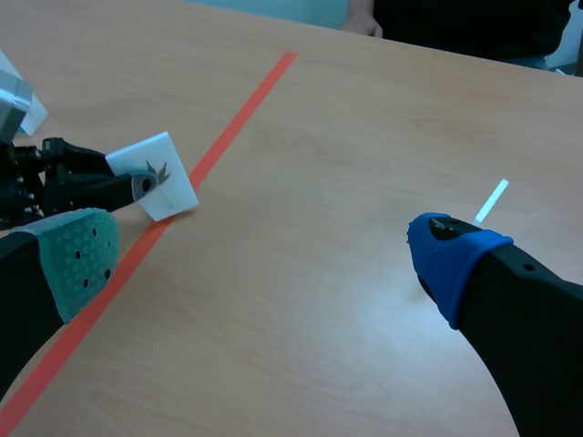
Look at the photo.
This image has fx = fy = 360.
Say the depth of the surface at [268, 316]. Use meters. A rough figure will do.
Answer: 0.33 m
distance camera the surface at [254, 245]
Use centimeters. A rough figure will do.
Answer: 38 cm
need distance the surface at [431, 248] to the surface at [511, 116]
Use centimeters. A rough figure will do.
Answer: 48 cm
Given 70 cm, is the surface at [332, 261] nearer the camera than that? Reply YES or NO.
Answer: YES
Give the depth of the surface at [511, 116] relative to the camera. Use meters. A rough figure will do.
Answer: 0.48 m
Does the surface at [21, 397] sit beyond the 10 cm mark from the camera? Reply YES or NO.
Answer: YES
